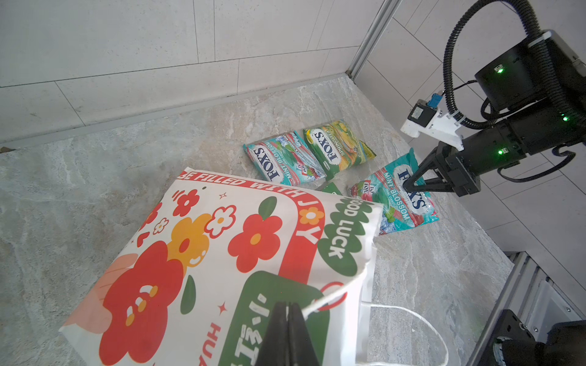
[request] how far the surface at (387, 353) from the bag at (222, 253)
Don't use digits.
[reply] Thirty-six centimetres
[request] How long would a straight line from the teal packet at (390, 202) to the surface at (253, 290) be? Don't use digits.
[reply] Thirty-seven centimetres
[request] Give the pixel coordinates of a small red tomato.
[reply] Small red tomato not visible
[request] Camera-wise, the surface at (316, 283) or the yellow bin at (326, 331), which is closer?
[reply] Yellow bin not found
